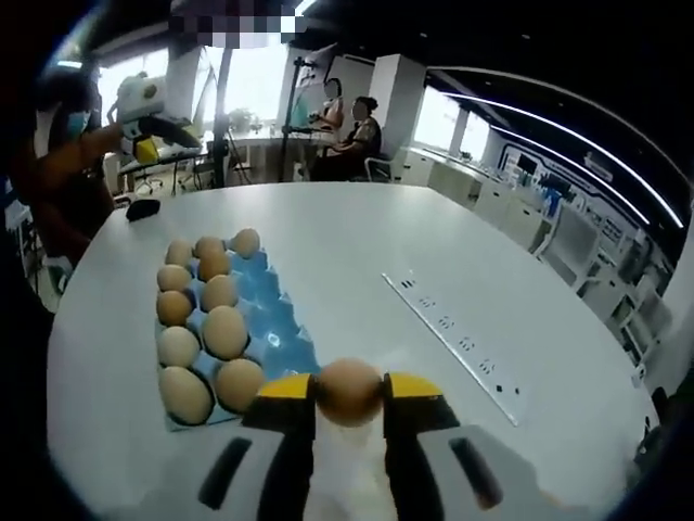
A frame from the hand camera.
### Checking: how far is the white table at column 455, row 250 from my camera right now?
46.5 centimeters

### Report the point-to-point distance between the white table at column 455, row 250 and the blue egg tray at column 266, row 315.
41.4 centimeters

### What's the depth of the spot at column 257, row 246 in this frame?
28.0 centimeters

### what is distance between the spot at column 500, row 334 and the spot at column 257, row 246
36.7 centimeters

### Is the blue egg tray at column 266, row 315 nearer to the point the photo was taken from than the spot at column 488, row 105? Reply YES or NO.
YES

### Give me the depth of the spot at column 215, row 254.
22.2 centimeters

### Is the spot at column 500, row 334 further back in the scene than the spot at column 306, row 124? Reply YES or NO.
NO

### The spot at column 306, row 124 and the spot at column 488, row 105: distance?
578.6 centimeters

